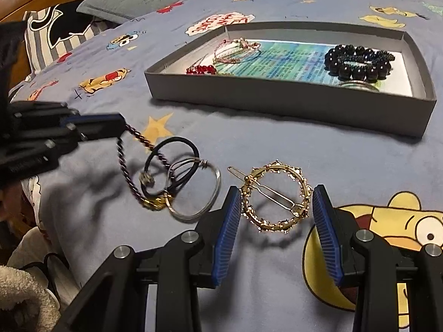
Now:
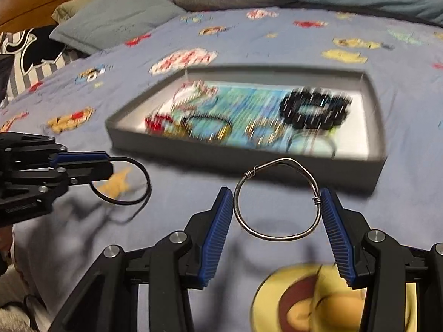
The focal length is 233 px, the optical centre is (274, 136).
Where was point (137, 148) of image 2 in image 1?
[179, 97]
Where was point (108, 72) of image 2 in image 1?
[141, 37]
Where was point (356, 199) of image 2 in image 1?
[406, 144]
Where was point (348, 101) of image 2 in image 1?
[391, 57]
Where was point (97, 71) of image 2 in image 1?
[130, 37]
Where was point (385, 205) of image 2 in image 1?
[433, 151]
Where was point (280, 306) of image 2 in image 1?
hidden
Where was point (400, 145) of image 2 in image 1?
[442, 101]
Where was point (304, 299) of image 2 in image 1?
hidden
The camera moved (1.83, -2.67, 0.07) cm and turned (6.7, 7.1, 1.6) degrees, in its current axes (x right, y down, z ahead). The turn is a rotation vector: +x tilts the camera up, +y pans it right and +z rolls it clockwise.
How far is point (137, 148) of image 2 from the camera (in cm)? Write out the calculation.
Match in image 1: (179, 97)
Lens distortion: too large to triangulate
Depth by eye ≈ 22.0 cm
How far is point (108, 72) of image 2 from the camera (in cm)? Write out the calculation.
Match in image 1: (141, 37)
Lens distortion: too large to triangulate
Depth by eye ≈ 49.1 cm
